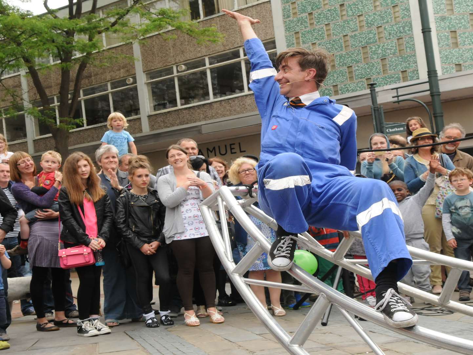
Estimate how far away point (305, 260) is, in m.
6.570
